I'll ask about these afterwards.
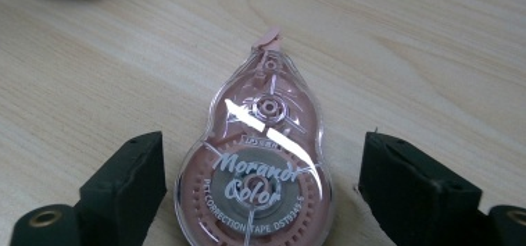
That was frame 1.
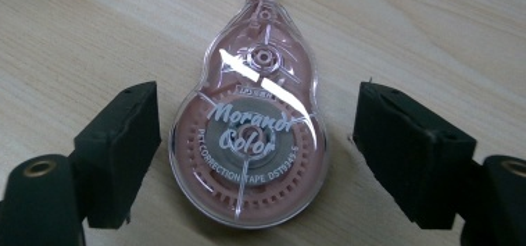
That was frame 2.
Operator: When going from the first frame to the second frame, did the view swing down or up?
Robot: down
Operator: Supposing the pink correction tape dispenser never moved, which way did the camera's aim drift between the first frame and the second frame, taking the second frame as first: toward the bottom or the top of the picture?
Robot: the top
